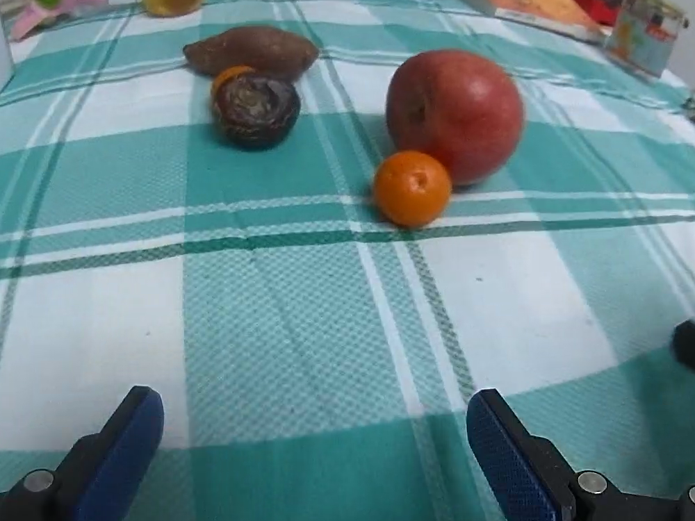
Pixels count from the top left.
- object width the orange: 0.034 m.
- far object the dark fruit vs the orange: The dark fruit.
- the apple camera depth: 0.167 m.
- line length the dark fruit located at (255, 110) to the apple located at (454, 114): 0.096 m.
